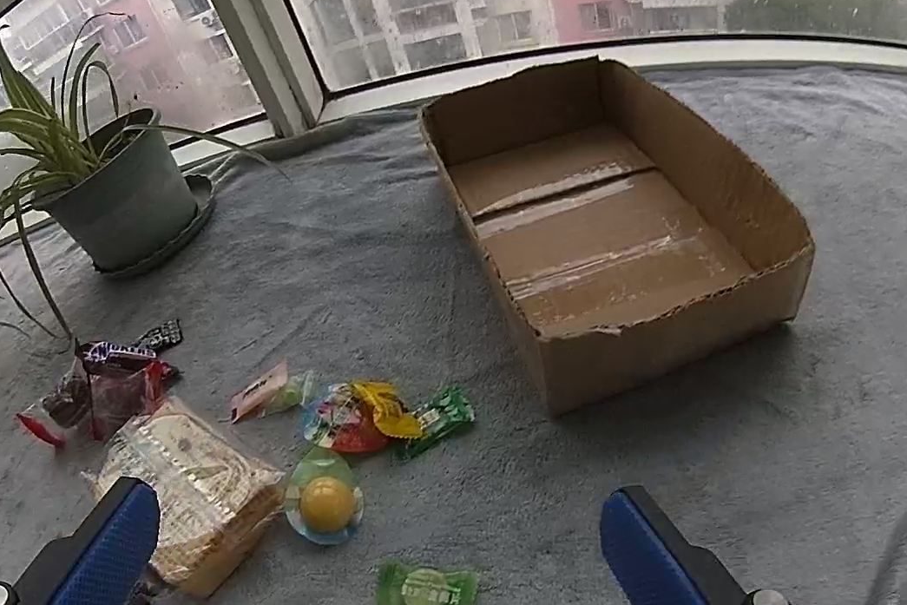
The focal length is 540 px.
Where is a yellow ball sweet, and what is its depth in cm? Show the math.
Pixel: (326, 500)
Edge pixels: (299, 504), (355, 504)
Apparent size = 355 - 299 = 56 px
Actual size: about 2.7 cm
Depth = focal length * actual size / apparent size = 540 * 2.7 / 56 = 26.0 cm
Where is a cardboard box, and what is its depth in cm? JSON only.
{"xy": [634, 246], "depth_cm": 30.7}
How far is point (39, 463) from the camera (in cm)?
36.0
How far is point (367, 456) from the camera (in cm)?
28.1
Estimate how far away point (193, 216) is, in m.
0.504
